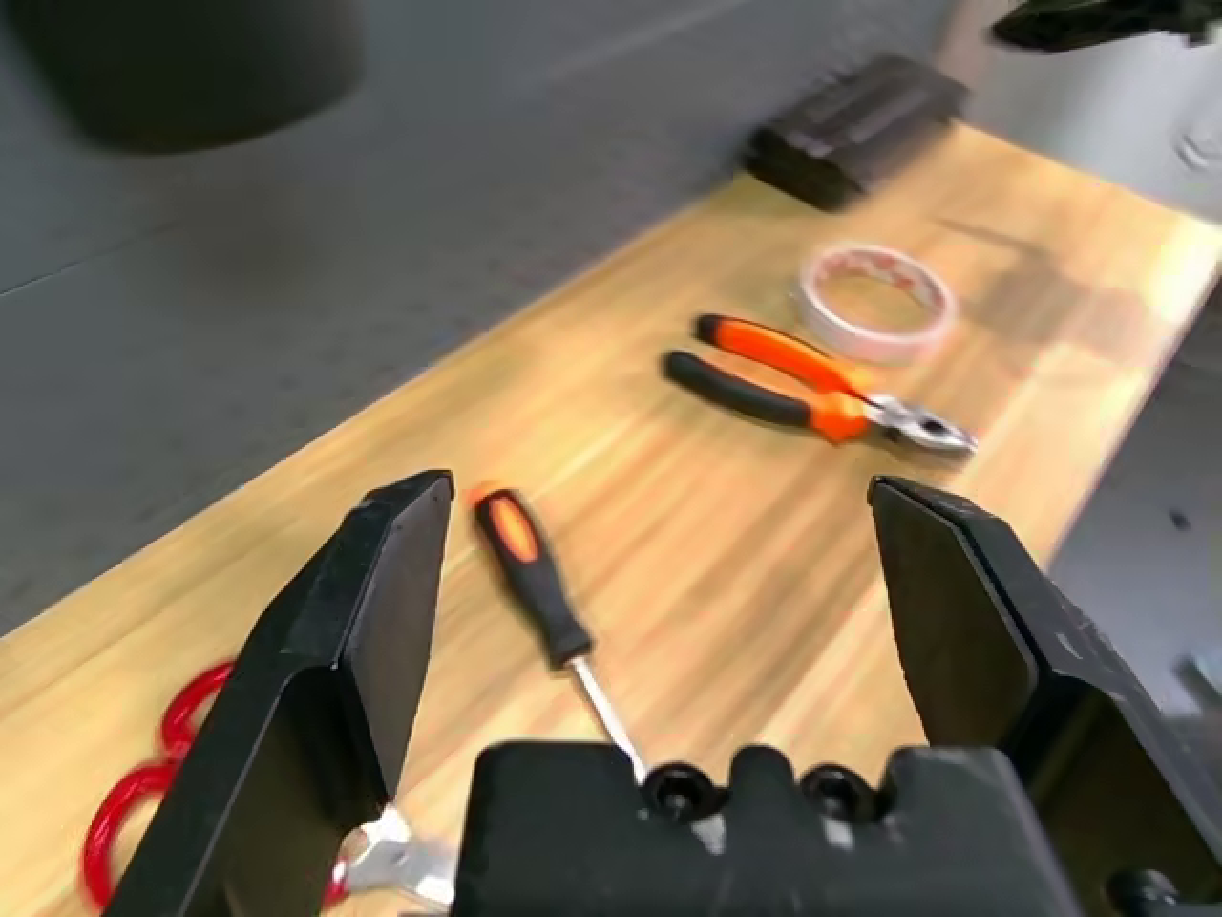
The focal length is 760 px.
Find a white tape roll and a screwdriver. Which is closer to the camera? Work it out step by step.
White tape roll: at (875, 262), depth ≈ 46.1 cm
Screwdriver: at (510, 533), depth ≈ 30.2 cm
Comparison: 30.2 < 46.1
Answer: screwdriver
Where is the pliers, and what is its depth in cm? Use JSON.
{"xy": [842, 409], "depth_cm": 36.0}
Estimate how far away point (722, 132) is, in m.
0.48
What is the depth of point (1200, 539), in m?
1.10
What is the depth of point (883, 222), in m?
0.50
